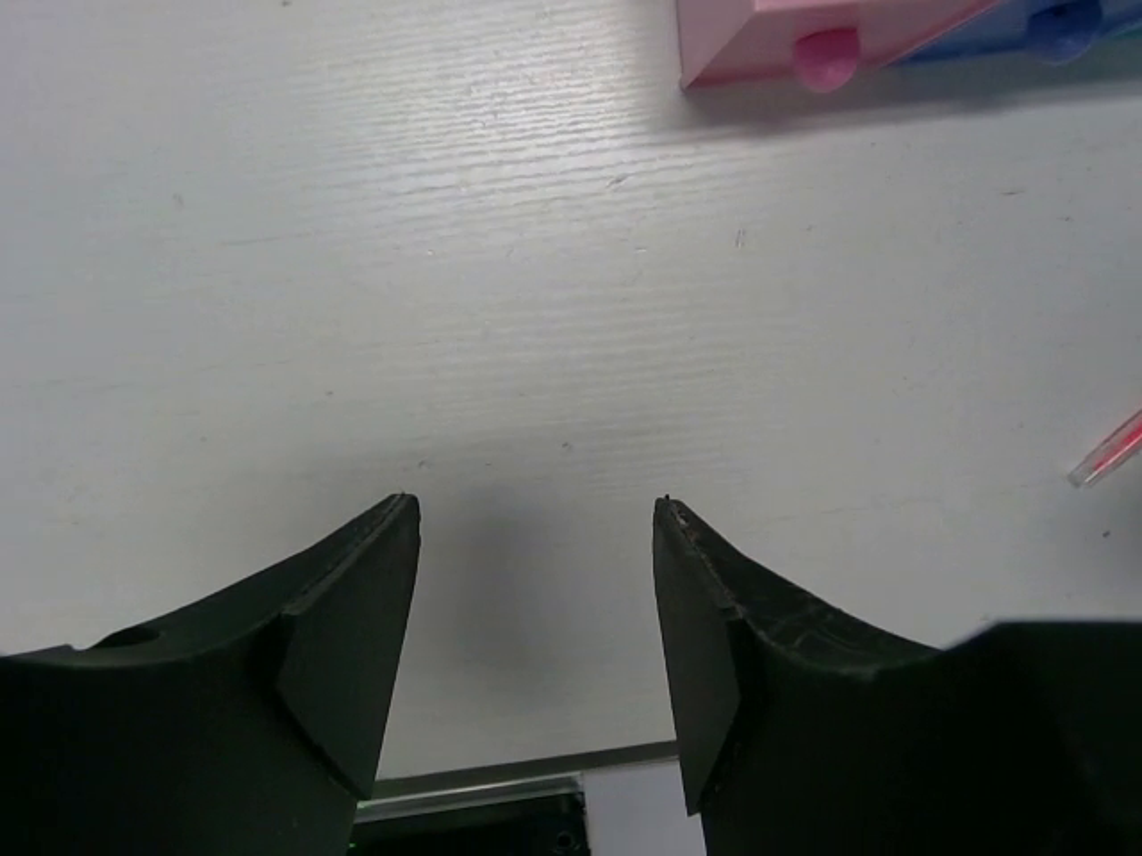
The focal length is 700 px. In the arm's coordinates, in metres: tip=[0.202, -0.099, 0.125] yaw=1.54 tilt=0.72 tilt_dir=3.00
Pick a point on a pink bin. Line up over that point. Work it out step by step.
Pink bin: at (818, 43)
Going straight down, the gripper lands at: (515, 426)
Offset right in the picture ~ 0.087 m
Offset up in the picture ~ 0.120 m
Picture right, in the arm's axes = (cos(yaw), sin(yaw)) = (cos(1.54), sin(1.54)) = (0.031, 1.000)
Picture up, in the arm's axes = (-sin(yaw), cos(yaw)) = (-1.000, 0.031)
Move = offset right * picture right + offset up * picture up = 0.087 * (0.031, 1.000) + 0.120 * (-1.000, 0.031) = (-0.117, 0.091) m
New position = tip + move = (0.202, -0.099) + (-0.117, 0.091) = (0.085, -0.008) m
Length of the move = sqrt((-0.117)**2 + 0.091**2) = 0.148 m
Lined up before the move (within 0.02 m)? 0.148 >= 0.02, so no
